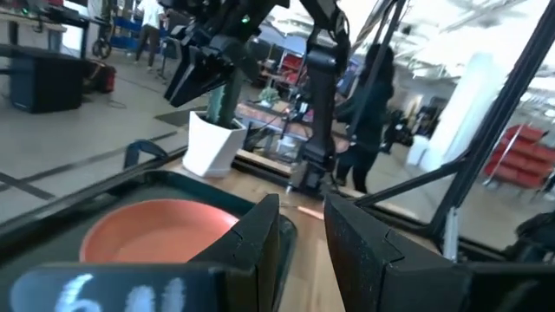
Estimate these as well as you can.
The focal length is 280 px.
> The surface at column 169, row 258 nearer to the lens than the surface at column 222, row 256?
No
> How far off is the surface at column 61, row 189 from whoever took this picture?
Roughly 174.2 centimetres
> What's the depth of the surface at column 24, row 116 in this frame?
Roughly 254.7 centimetres
